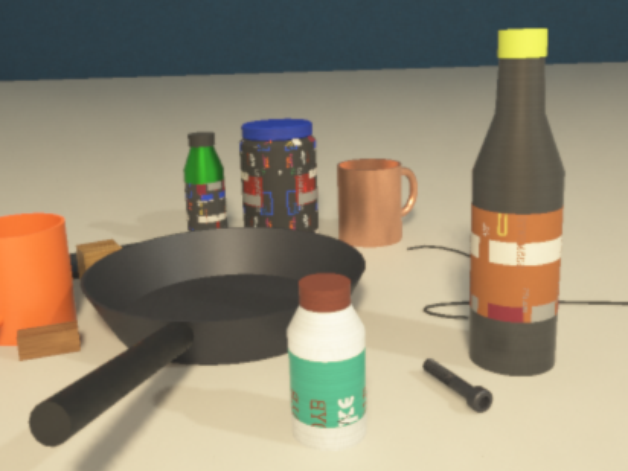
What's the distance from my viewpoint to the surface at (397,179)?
77.9 cm
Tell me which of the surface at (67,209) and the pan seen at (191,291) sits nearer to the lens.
The pan seen at (191,291)
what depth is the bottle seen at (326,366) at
40.1 cm
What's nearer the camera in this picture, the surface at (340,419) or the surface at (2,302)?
The surface at (340,419)
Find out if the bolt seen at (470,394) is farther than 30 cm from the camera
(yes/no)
Yes
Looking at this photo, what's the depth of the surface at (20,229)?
61.3 cm
